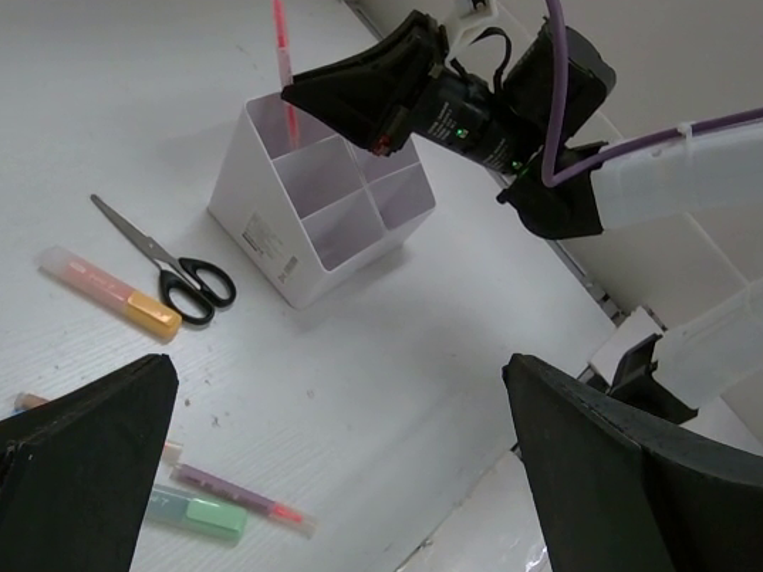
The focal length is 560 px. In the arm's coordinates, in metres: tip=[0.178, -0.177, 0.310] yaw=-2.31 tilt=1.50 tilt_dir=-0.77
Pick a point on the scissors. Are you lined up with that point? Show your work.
Scissors: pixel (182, 278)
Going straight down, the gripper lands at: (154, 558)
Gap right in the image ~ -0.023 m (measured in the arm's xy plane; from this camera angle, the point appears right of the landing spot)
Gap up in the image ~ 0.225 m
Image right, in the arm's axes = (cos(yaw), sin(yaw)) = (cos(-2.31), sin(-2.31)) = (-0.674, -0.739)
Image up, in the arm's axes = (-sin(yaw), cos(yaw)) = (0.739, -0.674)
Move = gap right * image right + gap up * image up = -0.023 * (-0.674, -0.739) + 0.225 * (0.739, -0.674) = (0.182, -0.135) m
Goal = tip + move = (0.178, -0.177) + (0.182, -0.135) = (0.360, -0.312) m
Length of the move = sqrt(0.182**2 + (-0.135)**2) = 0.227 m
Lined up (within 0.02 m)? 0.227 >= 0.02, so no
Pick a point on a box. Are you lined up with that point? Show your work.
Box: pixel (334, 203)
Going straight down, the gripper lands at: (154, 558)
Gap right in the image ~ 0.085 m
Gap up in the image ~ 0.288 m
Image right, in the arm's axes = (cos(yaw), sin(yaw)) = (cos(-2.31), sin(-2.31)) = (-0.674, -0.739)
Image up, in the arm's axes = (-sin(yaw), cos(yaw)) = (0.739, -0.674)
Move = gap right * image right + gap up * image up = 0.085 * (-0.674, -0.739) + 0.288 * (0.739, -0.674) = (0.156, -0.257) m
Goal = tip + move = (0.178, -0.177) + (0.156, -0.257) = (0.334, -0.434) m
Length of the move = sqrt(0.156**2 + (-0.257)**2) = 0.301 m
Lined up (within 0.02 m)? 0.301 >= 0.02, so no
